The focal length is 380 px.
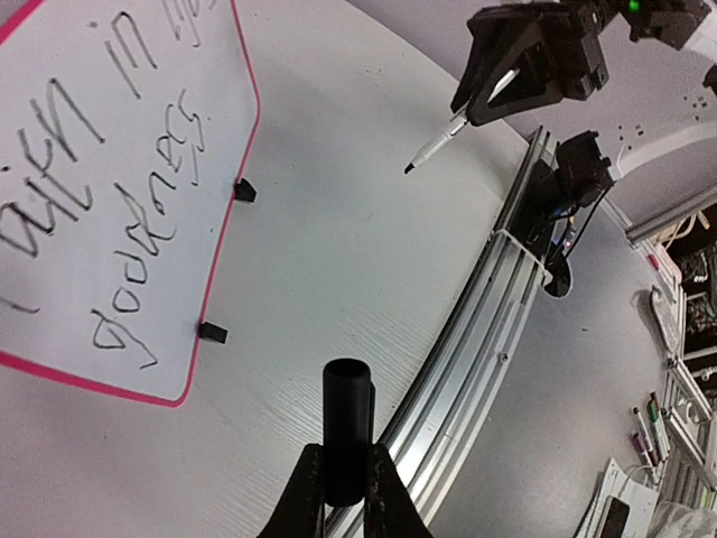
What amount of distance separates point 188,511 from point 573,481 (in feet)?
1.59

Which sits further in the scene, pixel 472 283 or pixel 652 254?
pixel 652 254

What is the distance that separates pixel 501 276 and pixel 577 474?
313mm

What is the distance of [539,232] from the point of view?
0.53m

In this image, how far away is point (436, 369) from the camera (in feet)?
1.33

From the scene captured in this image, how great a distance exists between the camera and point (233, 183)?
0.38 m

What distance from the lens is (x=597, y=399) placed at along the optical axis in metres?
0.47

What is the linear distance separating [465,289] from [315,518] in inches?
17.22

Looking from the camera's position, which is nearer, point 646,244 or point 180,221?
point 180,221

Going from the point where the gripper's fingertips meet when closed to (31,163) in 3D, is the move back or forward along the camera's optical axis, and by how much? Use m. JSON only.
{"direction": "forward", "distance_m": 0.032}

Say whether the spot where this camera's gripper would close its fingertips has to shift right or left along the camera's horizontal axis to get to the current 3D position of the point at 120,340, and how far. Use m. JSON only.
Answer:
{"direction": "left", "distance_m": 0.144}

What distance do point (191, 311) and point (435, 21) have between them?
0.64m

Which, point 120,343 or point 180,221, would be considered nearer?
point 120,343

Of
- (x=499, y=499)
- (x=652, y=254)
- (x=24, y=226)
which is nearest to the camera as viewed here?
(x=24, y=226)

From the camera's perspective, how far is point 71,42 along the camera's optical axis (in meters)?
0.13

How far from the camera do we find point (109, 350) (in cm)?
19.6

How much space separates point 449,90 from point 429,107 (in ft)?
0.28

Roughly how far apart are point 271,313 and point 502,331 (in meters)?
0.28

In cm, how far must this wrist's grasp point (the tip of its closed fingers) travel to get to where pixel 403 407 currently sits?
31.7

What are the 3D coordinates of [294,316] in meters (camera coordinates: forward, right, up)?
(0.381, -0.055, -0.055)

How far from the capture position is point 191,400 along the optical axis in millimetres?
317

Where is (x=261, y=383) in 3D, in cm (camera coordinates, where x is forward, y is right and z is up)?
(34.5, -8.3, -11.6)

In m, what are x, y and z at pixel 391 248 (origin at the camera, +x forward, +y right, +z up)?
(0.450, 0.051, 0.017)

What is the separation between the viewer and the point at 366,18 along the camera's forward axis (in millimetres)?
626

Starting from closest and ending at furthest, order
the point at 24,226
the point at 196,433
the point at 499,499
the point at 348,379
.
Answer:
the point at 348,379
the point at 24,226
the point at 196,433
the point at 499,499

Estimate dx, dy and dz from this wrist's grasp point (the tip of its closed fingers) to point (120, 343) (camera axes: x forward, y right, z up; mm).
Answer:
(114, -144, 1)

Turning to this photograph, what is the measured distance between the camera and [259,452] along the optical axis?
0.32m
